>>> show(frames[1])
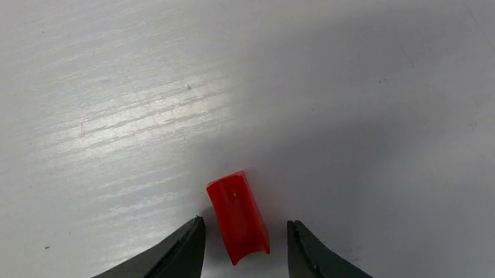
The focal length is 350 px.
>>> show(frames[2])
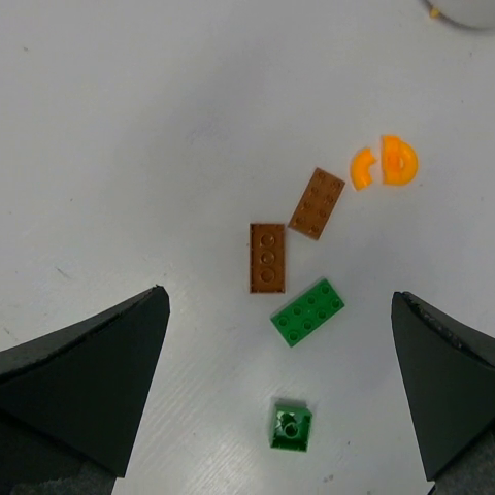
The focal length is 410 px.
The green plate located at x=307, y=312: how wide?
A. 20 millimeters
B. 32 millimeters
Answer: B
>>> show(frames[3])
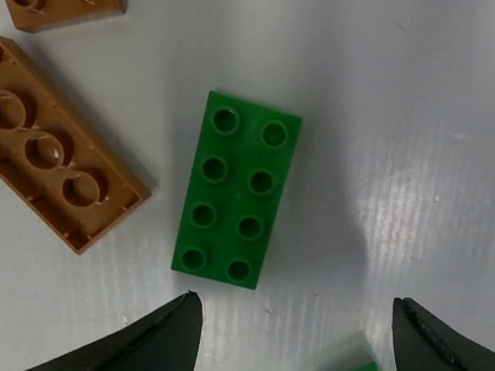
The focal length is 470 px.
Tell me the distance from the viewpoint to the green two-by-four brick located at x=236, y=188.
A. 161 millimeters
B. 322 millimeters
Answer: A
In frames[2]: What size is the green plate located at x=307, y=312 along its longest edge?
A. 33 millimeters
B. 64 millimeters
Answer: B
